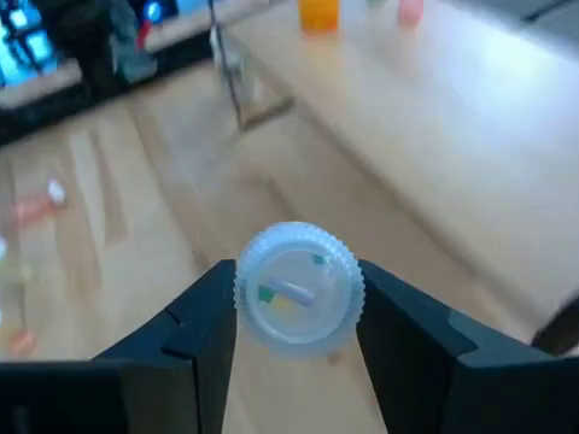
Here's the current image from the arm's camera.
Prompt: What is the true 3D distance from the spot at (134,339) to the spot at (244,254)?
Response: It comes to 1.6in.

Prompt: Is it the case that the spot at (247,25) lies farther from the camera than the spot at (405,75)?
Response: Yes

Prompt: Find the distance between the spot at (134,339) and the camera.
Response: Its depth is about 2.5in.

